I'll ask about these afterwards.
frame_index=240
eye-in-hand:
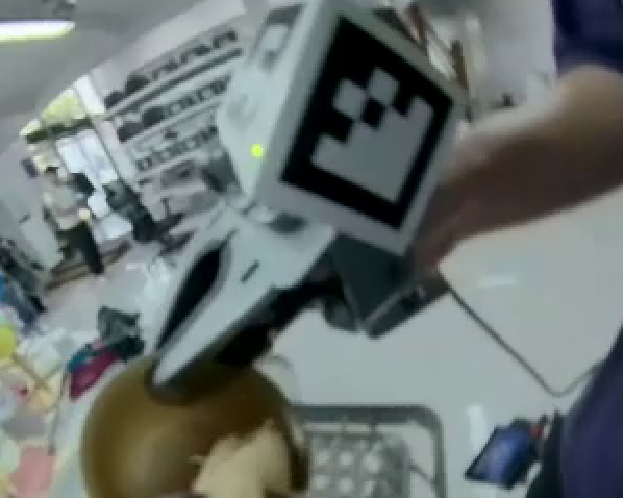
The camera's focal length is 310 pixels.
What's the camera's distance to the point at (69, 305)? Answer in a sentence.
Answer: I'd estimate 3.14 meters.
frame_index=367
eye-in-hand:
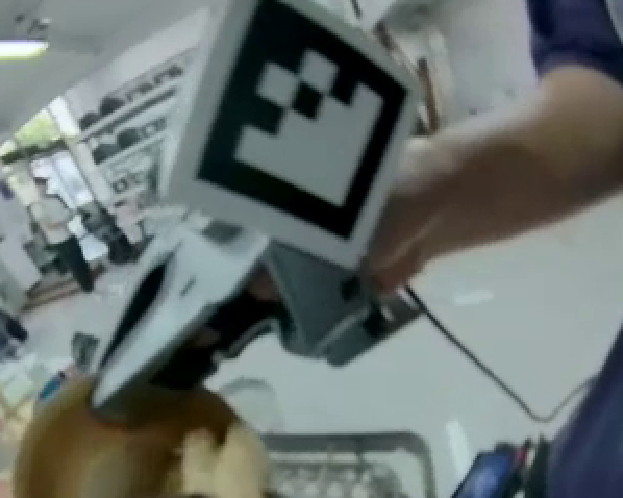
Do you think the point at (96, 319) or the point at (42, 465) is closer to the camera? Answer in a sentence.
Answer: It's the point at (42, 465).
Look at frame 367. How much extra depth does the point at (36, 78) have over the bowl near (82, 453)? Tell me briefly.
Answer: 2.42 meters farther.
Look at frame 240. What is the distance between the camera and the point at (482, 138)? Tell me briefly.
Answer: Approximately 0.16 meters.
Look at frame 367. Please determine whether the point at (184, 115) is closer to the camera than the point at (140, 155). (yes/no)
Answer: Yes.
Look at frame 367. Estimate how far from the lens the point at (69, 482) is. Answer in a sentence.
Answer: It's roughly 0.09 meters from the lens.
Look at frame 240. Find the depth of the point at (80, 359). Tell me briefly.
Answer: Approximately 0.51 meters.
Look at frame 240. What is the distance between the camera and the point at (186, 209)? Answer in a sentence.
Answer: Its depth is about 3.61 meters.
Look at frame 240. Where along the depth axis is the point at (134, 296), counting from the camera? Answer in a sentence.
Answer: The point at (134, 296) sits about 2.85 meters away.
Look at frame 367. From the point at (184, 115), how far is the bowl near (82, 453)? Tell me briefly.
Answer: About 0.15 meters apart.
